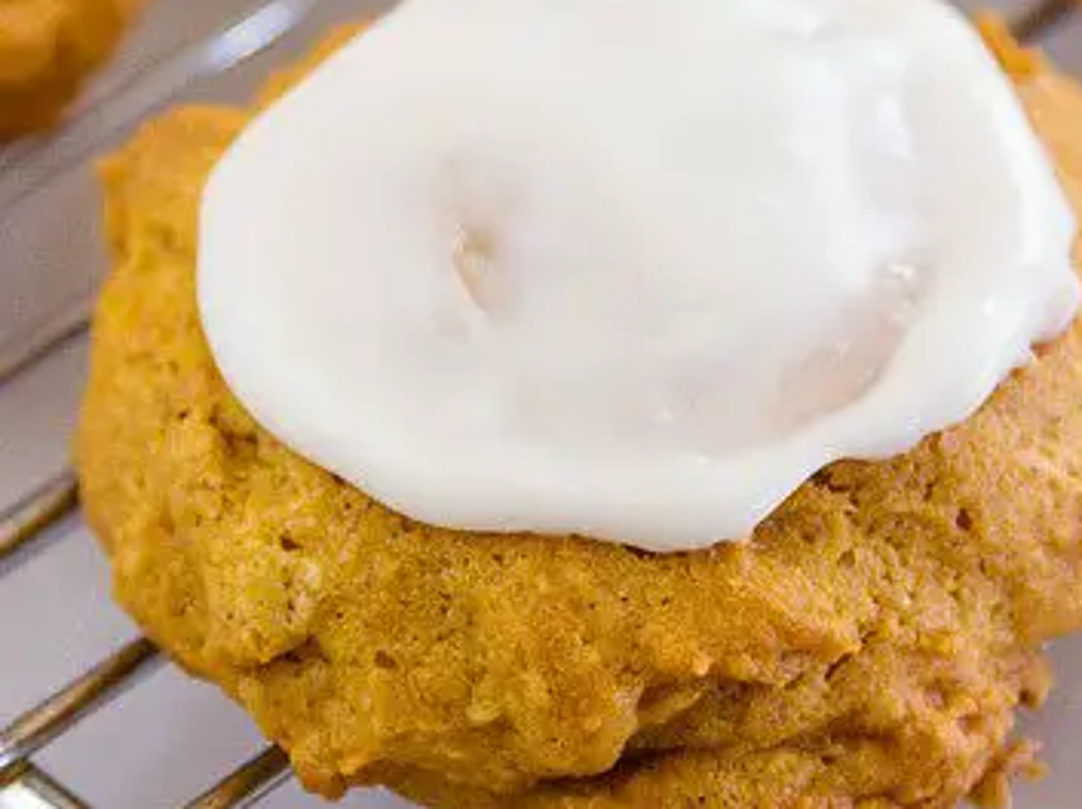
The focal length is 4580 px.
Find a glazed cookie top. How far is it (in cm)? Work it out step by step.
Position in the image: (629, 240)
Edge pixels: (200, 283), (1065, 203)
Span in the image = √((1065 − 200)² + (283 − 203)²) = 869 px
Real span ≈ 5.2 cm
Distance from the camera = focal length × real span / span in the image = 4580 × 5.2 / 869 = 27.4 cm
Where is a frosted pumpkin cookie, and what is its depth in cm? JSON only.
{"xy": [651, 415], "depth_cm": 27.0}
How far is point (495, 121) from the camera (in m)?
0.279
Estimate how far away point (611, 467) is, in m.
0.269
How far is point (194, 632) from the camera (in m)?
0.278
